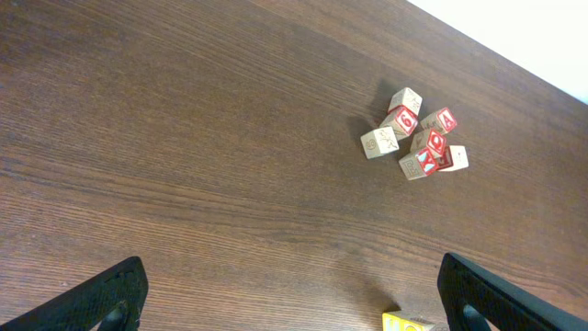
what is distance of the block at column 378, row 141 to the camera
0.365 meters
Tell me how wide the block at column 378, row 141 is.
0.039 meters
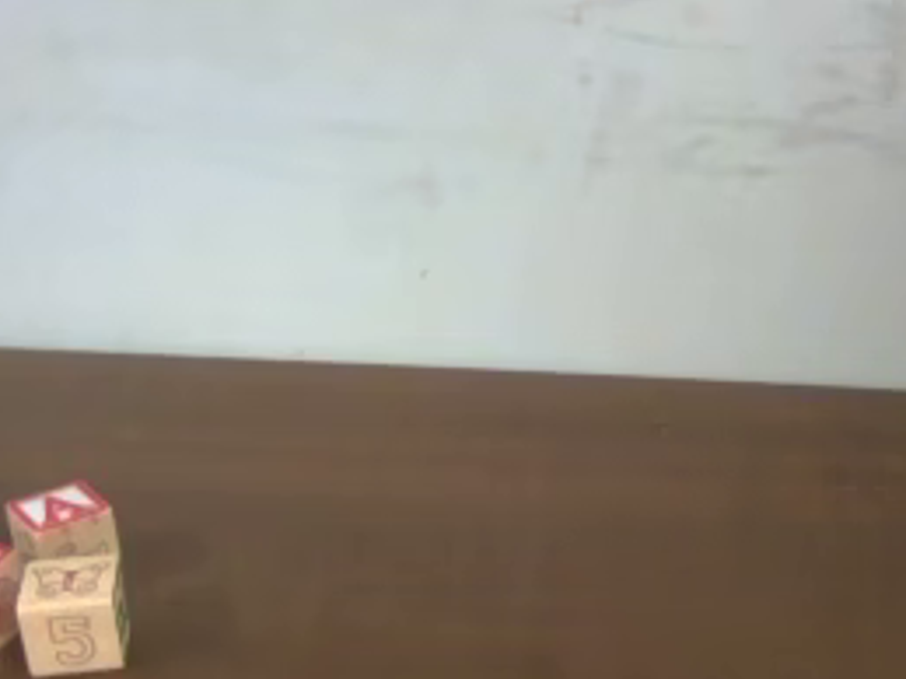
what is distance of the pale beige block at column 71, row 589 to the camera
0.389 meters
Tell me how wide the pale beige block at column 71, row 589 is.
0.035 meters
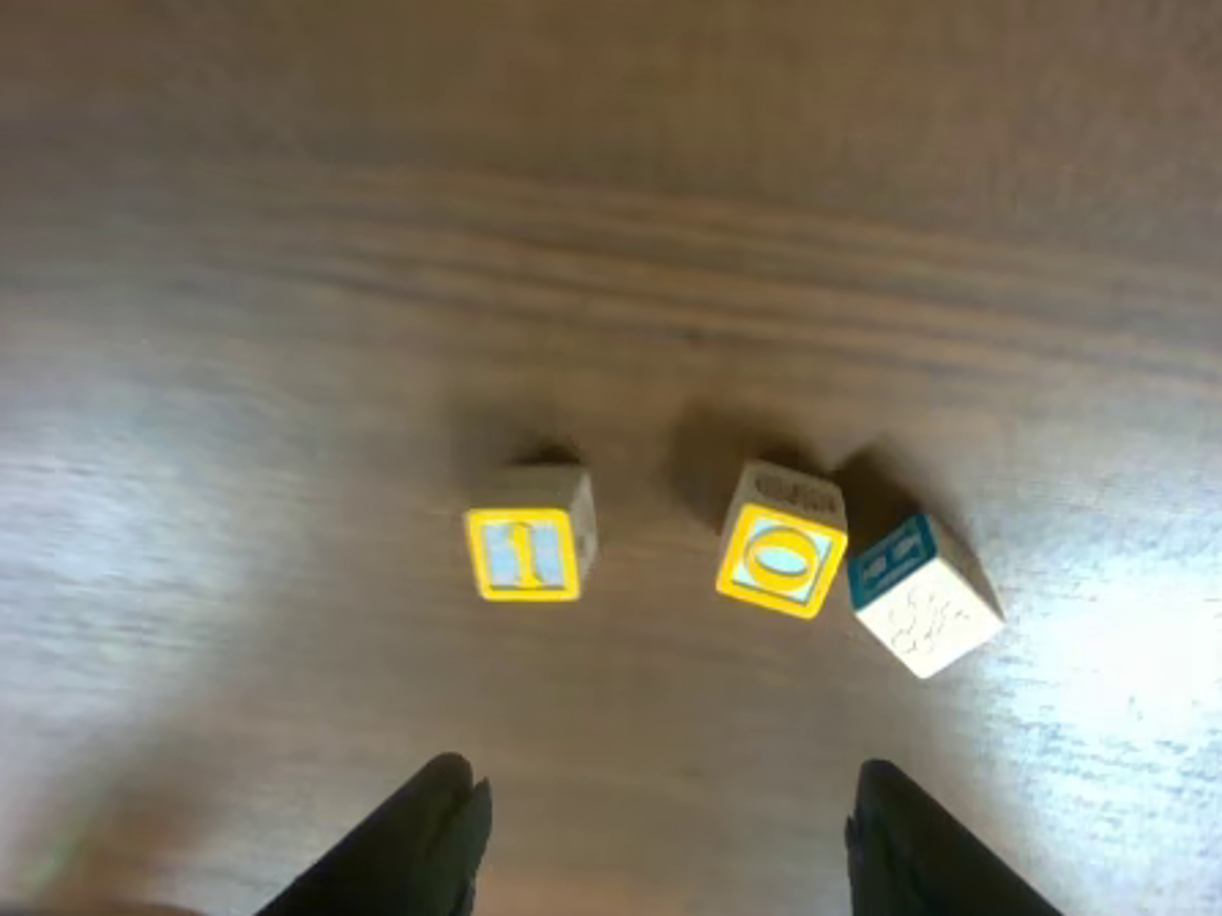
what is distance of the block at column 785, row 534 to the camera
0.240 meters
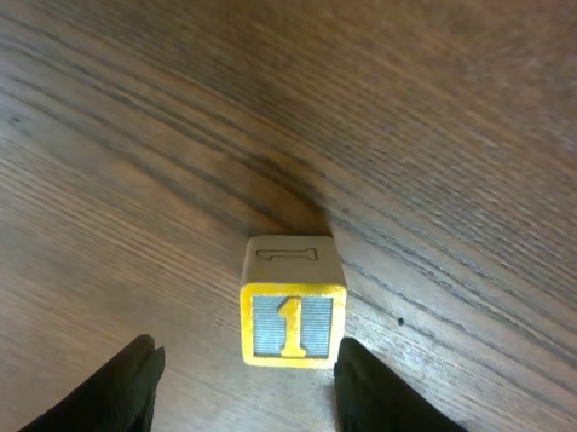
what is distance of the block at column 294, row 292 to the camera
0.113 meters
